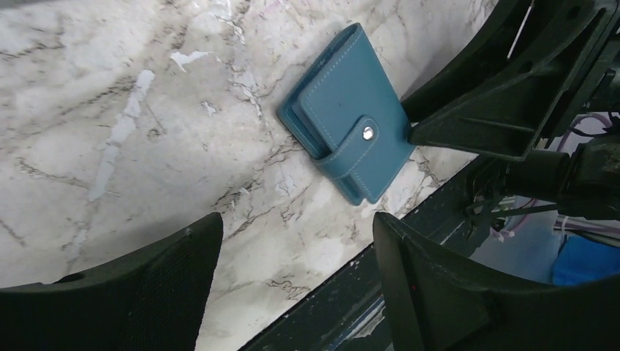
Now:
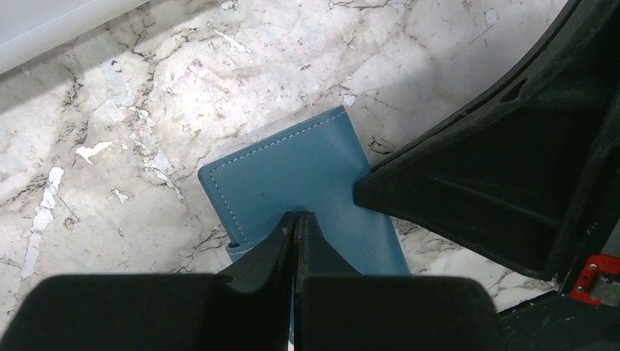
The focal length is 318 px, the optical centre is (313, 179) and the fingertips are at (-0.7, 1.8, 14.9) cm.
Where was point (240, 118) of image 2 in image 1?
[308, 51]
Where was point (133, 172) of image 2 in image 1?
[223, 85]
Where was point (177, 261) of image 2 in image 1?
[250, 174]
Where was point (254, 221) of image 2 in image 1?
[337, 128]
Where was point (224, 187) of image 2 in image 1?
[311, 99]
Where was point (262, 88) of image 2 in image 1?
[324, 30]
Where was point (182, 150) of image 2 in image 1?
[265, 70]
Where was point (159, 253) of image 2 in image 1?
[237, 167]
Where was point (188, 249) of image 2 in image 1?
[260, 163]
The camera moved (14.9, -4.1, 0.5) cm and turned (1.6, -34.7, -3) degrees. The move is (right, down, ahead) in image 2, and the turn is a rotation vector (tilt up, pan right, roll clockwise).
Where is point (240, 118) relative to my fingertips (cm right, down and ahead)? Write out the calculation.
In image 1: (308, 51)
Lens distortion: small
Corrected for the turn = (308, 51) rotated by (-1.6, 34.7, 3) degrees = (533, 42)
Shift in x = 533 - 240 = 293 px
Pixels from centre = 533 - 313 = 220 px
Depth = (focal length · move right - pixels from centre · move ahead) / shift = (318 · 14.9 - 220 · 0.5) / 293 = (4738.2 - 110) / 293 = 4628.2 / 293 = 15.8 cm
Right of the camera = (x - centre x) · depth / focal length = (240 - 313) · 15.8 / 318 = -3.6 cm
Down from the camera = (y - centre y) · depth / focal length = (118 - 179) · 15.8 / 318 = -3.0 cm
From the fingertips = (right, down, depth) - fingertips = (-3.6, -3.0, 15.8) - (-0.7, 1.8, 14.9) = (-2.9, -4.8, 0.9) cm
Is that point where the fingertips would close? no
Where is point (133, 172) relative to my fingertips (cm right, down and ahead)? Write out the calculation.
In image 1: (223, 85)
Lens distortion: small
Corrected for the turn = (223, 85) rotated by (-1.6, 34.7, 3) degrees = (427, 94)
Shift in x = 427 - 133 = 294 px
Pixels from centre = 427 - 313 = 114 px
Depth = (focal length · move right - pixels from centre · move ahead) / shift = (318 · 14.9 - 114 · 0.5) / 294 = (4738.2 - 57) / 294 = 4681.2 / 294 = 15.9 cm
Right of the camera = (x - centre x) · depth / focal length = (133 - 313) · 15.9 / 318 = -9.0 cm
Down from the camera = (y - centre y) · depth / focal length = (172 - 179) · 15.9 / 318 = -0.3 cm
From the fingertips = (right, down, depth) - fingertips = (-9.0, -0.3, 15.9) - (-0.7, 1.8, 14.9) = (-8.3, -2.1, 1.0) cm
Is that point where the fingertips would close? no
